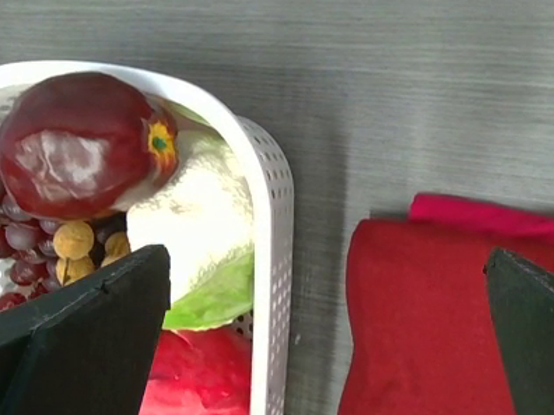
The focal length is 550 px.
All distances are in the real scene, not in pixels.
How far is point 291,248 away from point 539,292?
269 mm

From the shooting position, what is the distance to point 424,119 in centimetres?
32.6

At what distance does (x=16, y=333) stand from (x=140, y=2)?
357 millimetres

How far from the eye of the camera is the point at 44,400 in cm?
9.1

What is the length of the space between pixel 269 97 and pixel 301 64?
0.032 metres

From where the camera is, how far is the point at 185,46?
1.280ft

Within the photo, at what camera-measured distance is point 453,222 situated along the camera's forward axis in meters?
0.319

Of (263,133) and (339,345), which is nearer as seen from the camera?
(263,133)

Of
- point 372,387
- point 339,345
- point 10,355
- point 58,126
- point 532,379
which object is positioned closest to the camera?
point 10,355

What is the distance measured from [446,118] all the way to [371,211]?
0.077m

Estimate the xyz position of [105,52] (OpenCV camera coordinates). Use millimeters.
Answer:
(-128, -117, 422)

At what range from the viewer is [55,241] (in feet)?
1.153

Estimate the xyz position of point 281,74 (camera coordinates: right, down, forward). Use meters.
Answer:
(0.004, -0.088, 0.362)

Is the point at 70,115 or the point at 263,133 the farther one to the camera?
the point at 263,133

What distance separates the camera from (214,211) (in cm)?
30.1

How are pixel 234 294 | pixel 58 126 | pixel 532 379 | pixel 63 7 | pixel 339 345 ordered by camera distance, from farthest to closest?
pixel 63 7, pixel 339 345, pixel 234 294, pixel 58 126, pixel 532 379

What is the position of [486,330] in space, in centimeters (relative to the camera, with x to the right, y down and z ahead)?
(11.8, 6.9, 29.9)

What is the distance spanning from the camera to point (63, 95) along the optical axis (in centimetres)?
27.5

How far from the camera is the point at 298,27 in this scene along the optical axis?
350 millimetres

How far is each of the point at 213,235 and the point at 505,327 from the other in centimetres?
19.4

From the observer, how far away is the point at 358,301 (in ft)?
1.108

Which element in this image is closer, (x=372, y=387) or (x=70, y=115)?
(x=70, y=115)

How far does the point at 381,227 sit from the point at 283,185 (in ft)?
0.215
